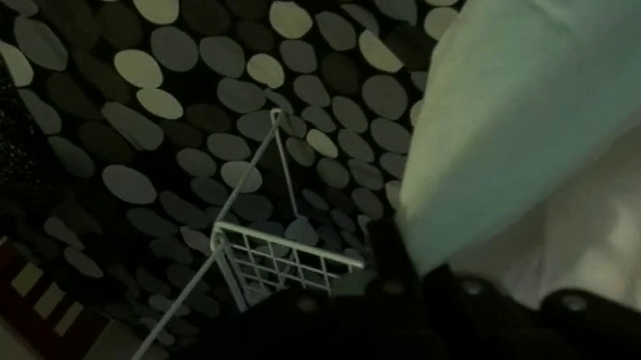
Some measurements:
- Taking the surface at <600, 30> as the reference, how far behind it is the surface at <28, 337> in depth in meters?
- 1.28 m
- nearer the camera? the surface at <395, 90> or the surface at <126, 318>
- the surface at <395, 90>
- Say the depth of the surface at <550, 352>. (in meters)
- 0.10 m
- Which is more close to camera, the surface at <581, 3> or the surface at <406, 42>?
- the surface at <581, 3>
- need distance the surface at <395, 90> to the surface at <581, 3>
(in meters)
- 0.39 m
